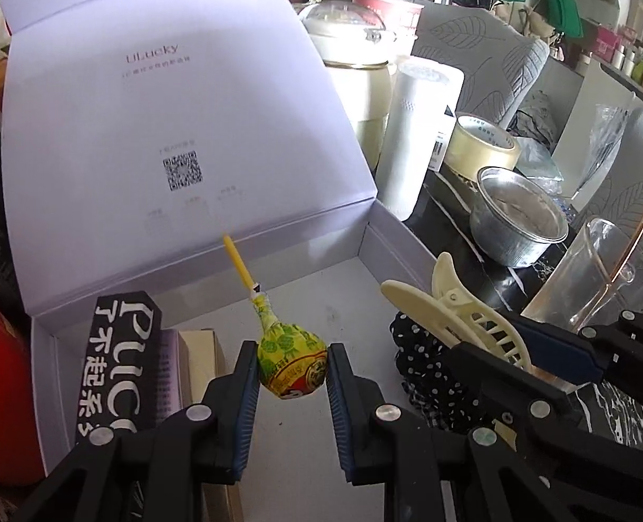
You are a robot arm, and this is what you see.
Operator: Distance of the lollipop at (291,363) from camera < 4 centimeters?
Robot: no
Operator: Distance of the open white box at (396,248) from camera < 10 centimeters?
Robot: no
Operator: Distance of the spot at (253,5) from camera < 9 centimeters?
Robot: no
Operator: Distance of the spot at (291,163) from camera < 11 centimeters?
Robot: no
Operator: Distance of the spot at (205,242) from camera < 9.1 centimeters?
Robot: no
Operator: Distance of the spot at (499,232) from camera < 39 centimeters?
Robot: yes
